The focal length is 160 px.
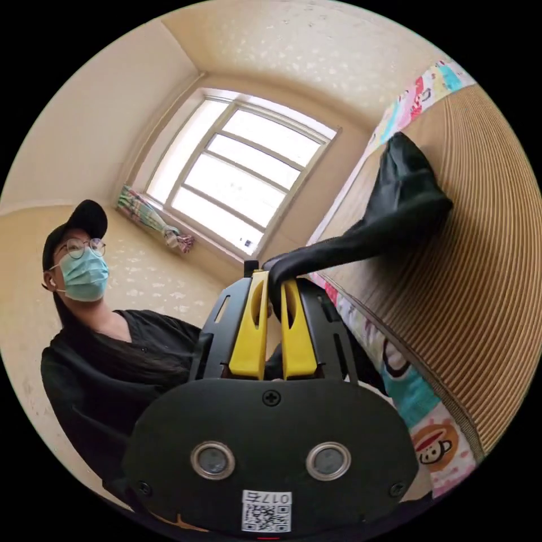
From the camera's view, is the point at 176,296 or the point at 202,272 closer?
the point at 176,296

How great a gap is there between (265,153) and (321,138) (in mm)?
649

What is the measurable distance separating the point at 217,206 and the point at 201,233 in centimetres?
34.4

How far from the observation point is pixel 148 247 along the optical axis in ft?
4.59

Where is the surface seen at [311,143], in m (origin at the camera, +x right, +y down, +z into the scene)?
(0.438, -1.450, 1.332)

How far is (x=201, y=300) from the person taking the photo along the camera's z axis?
4.030ft

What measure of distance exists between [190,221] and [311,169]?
140.3cm

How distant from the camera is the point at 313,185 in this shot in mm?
1298

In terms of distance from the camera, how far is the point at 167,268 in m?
1.32

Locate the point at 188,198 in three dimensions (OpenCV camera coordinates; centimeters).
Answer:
(-99.0, -93.0, 159.5)

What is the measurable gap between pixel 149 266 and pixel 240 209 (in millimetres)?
1062

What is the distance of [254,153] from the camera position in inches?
54.86

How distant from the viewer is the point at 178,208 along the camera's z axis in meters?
1.64

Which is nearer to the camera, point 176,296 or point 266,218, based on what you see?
point 176,296

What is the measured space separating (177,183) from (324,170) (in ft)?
5.55

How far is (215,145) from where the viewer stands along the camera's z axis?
1.41m

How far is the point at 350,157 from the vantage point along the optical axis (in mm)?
1142

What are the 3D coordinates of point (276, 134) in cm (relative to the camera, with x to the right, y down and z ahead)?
(5.7, -156.7, 132.9)

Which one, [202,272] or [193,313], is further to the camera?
[202,272]

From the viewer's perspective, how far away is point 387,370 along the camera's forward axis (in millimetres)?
184

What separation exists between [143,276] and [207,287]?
0.58 meters
